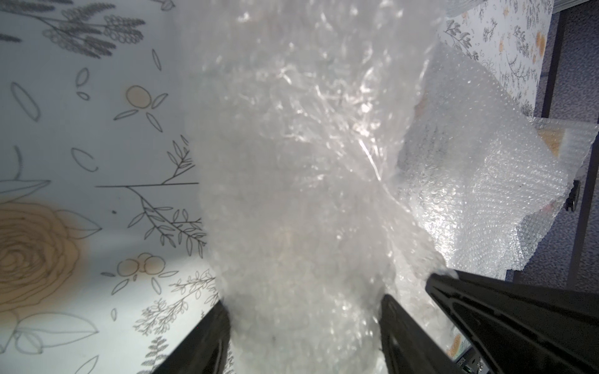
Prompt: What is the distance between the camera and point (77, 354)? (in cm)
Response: I'd estimate 9.5 centimeters.

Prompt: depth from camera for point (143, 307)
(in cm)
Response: 10.7 centimeters, roughly.

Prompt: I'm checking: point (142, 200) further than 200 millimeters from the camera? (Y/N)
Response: N.

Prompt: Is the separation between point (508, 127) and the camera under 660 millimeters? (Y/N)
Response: Y.

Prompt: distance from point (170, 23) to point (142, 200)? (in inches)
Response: Roughly 3.2 inches.

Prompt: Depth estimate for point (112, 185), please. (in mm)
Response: Depth: 95 millimeters.

